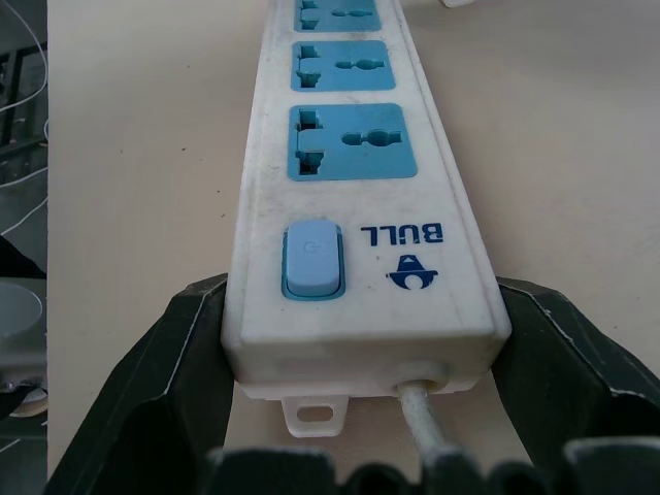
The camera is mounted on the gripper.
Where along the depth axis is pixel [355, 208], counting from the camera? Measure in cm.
About 9.0 cm
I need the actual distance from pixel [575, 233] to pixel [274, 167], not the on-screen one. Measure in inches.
About 4.0 in
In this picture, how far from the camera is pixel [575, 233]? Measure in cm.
About 13.1 cm
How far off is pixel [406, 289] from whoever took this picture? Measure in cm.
About 7.8 cm
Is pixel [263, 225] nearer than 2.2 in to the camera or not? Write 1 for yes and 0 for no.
0
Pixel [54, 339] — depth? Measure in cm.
About 12.4 cm
